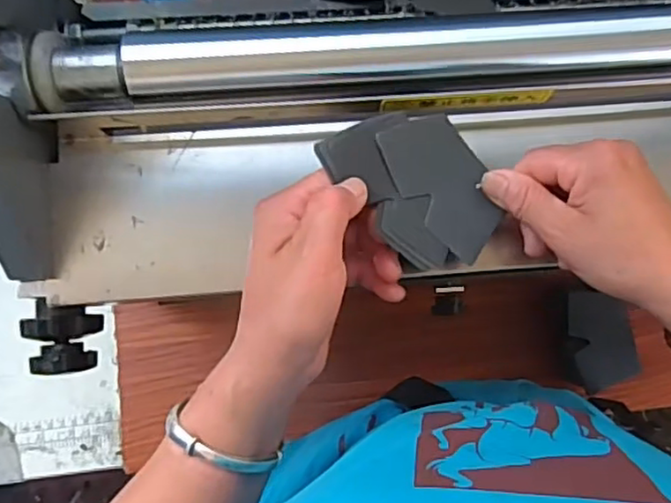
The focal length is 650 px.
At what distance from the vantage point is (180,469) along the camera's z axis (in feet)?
1.05

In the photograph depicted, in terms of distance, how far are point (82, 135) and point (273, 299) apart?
18.6 centimetres

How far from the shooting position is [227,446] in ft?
1.05

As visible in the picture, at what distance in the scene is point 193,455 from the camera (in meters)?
0.32

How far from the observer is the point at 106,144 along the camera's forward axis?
412 mm

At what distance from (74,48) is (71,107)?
0.03 m

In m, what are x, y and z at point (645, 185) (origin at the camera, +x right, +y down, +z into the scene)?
(0.157, -0.033, 0.314)

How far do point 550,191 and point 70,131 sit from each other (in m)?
0.28

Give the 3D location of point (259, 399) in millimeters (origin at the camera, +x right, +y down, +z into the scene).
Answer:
(-34, 70, 314)

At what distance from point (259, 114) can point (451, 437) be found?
212 millimetres

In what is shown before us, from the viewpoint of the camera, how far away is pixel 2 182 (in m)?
0.37

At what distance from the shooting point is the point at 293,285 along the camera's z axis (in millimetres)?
309

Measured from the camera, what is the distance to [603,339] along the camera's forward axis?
51.7 centimetres

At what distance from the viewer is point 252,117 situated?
389mm

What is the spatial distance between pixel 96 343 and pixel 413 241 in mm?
357

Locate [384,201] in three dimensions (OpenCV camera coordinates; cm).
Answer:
(2.8, -2.7, 34.9)

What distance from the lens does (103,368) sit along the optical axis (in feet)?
1.94
